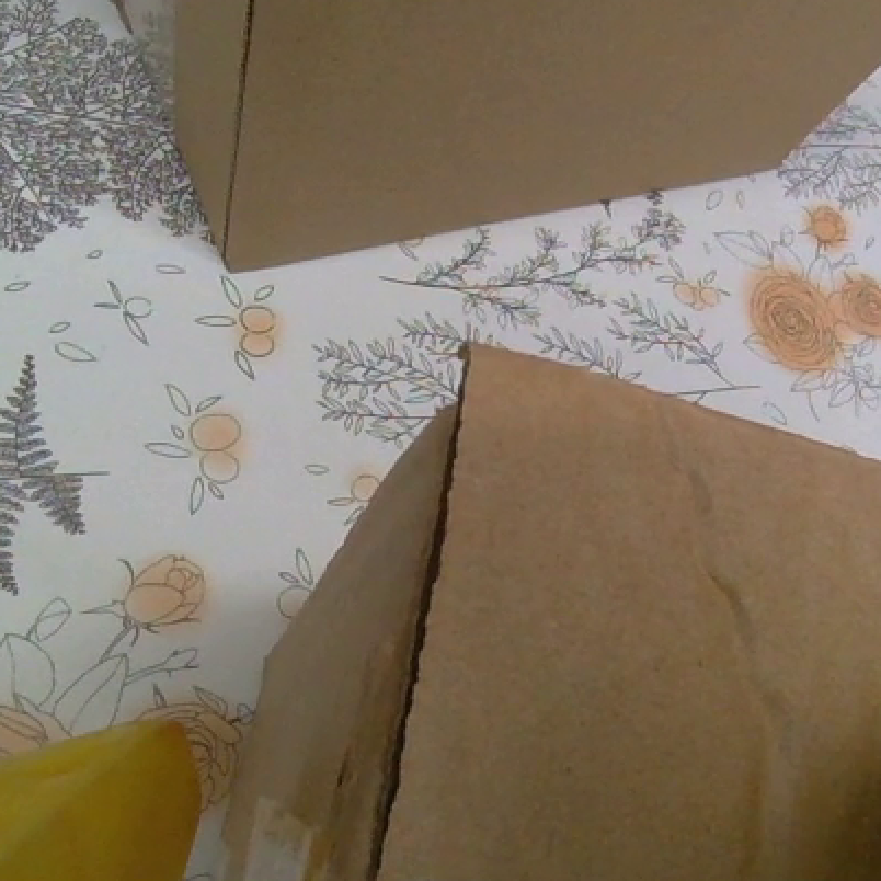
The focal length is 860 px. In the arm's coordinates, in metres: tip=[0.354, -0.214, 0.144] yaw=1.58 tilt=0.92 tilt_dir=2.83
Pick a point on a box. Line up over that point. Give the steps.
Box: pixel (612, 691)
Where the gripper would land: (560, 754)
Error right in the picture ~ -0.006 m, after correcting for the viewing angle (in raw pixels, the point is right of the landing spot)
Error up in the picture ~ 0.004 m
Picture right, in the arm's axes = (cos(yaw), sin(yaw)) = (cos(1.58), sin(1.58)) = (-0.009, 1.000)
Picture up, in the arm's axes = (-sin(yaw), cos(yaw)) = (-1.000, -0.009)
Move = error right * picture right + error up * picture up = -0.006 * (-0.009, 1.000) + 0.004 * (-1.000, -0.009) = (-0.004, -0.006) m
Goal = tip + move = (0.354, -0.214) + (-0.004, -0.006) = (0.350, -0.220) m
Distance to move = sqrt((-0.004)**2 + (-0.006)**2) = 0.007 m
Already lined up (within 0.02 m)? 0.007 < 0.02, so yes
